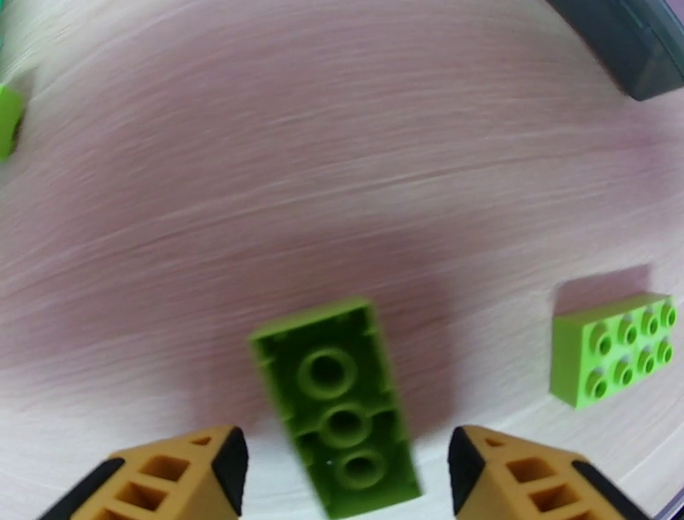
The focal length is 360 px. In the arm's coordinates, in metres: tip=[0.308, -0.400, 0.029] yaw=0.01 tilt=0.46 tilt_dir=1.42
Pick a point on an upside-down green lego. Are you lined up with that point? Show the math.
Upside-down green lego: pixel (338, 411)
Going straight down, the gripper lands at: (354, 443)
Error right in the picture ~ -0.005 m
Error up in the picture ~ 0.009 m
Picture right, in the arm's axes = (cos(yaw), sin(yaw)) = (cos(0.01), sin(0.01)) = (1.000, 0.010)
Picture up, in the arm's axes = (-sin(yaw), cos(yaw)) = (-0.010, 1.000)
Move = error right * picture right + error up * picture up = -0.005 * (1.000, 0.010) + 0.009 * (-0.010, 1.000) = (-0.005, 0.009) m
New position = tip + move = (0.308, -0.400) + (-0.005, 0.009) = (0.303, -0.391) m
Distance to move = sqrt((-0.005)**2 + 0.009**2) = 0.010 m
Lined up (within 0.02 m)? 0.010 < 0.02, so yes
